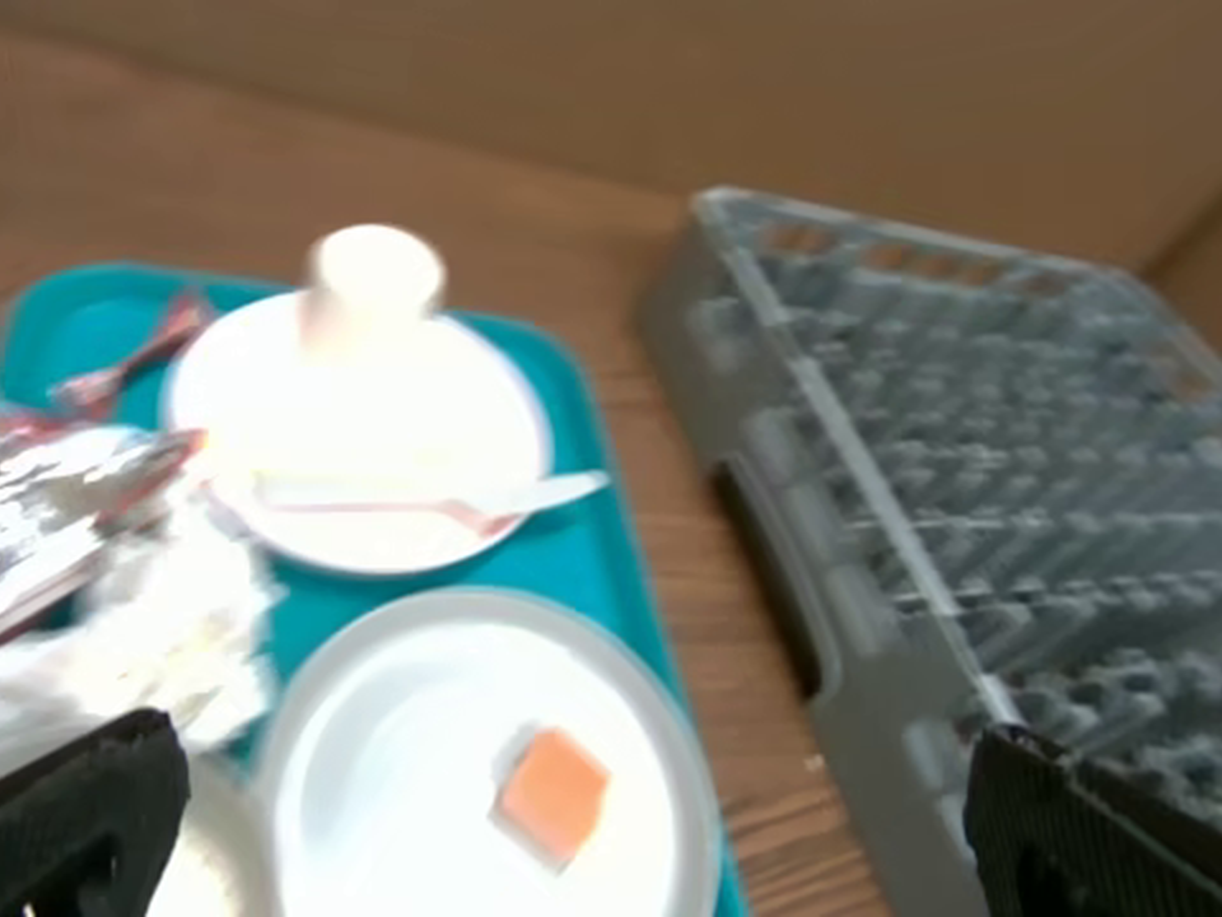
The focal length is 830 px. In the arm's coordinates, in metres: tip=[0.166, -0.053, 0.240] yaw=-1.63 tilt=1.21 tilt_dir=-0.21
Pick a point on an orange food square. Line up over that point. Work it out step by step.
Orange food square: at (551, 803)
Where the gripper would land: below the image
Gap right in the image ≈ 0.079 m
Gap up in the image ≈ 0.074 m
Image right, in the arm's axes = (cos(yaw), sin(yaw)) = (cos(-1.63), sin(-1.63)) = (-0.059, -0.998)
Image up, in the arm's axes = (-sin(yaw), cos(yaw)) = (0.998, -0.059)
Move = gap right · image right + gap up · image up = 0.079 · (-0.059, -0.998) + 0.074 · (0.998, -0.059) = (0.069, -0.083) m
Target = tip + move = (0.166, -0.053) + (0.069, -0.083) = (0.235, -0.136) m
Length of the move = √(0.069² + (-0.083)²) = 0.108 m
Lined up before the move (within 0.02 m)? 0.108 ≥ 0.02, so no
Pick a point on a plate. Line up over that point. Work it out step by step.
Plate: at (469, 666)
Where the gripper would land: below the image
Gap right in the image ≈ 0.047 m
Gap up in the image ≈ 0.137 m
Image right, in the arm's axes = (cos(yaw), sin(yaw)) = (cos(-1.63), sin(-1.63)) = (-0.059, -0.998)
Image up, in the arm's axes = (-sin(yaw), cos(yaw)) = (0.998, -0.059)
Move = gap right · image right + gap up · image up = 0.047 · (-0.059, -0.998) + 0.137 · (0.998, -0.059) = (0.134, -0.055) m
Target = tip + move = (0.166, -0.053) + (0.134, -0.055) = (0.300, -0.108) m
Length of the move = √(0.134² + (-0.055)²) = 0.145 m
Lined up before the move (within 0.02 m)? 0.145 ≥ 0.02, so no
